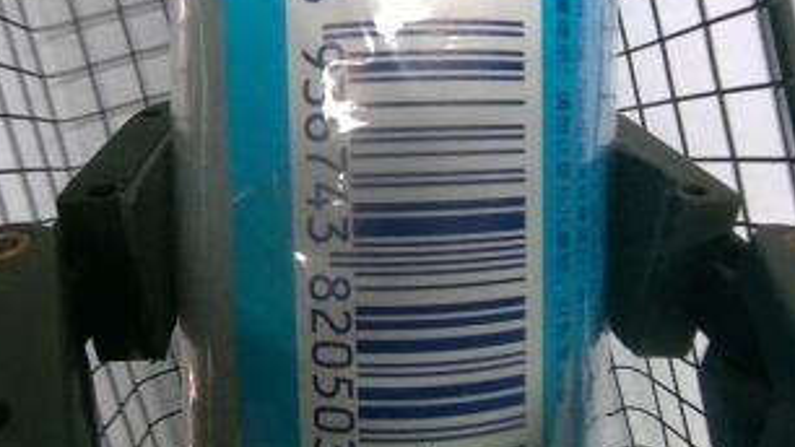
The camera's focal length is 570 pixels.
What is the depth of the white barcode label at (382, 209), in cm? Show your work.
Real size ≈ 3.1 cm
Edges: (295, 211), (542, 207)
Size in the image = √((542 − 295)² + (211 − 207)²) = 247 px
Depth = focal length × real size / size in the image = 570 × 3.1 / 247 = 7.2 cm
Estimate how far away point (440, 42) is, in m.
0.066
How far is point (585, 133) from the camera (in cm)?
7.4
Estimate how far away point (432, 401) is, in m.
0.069
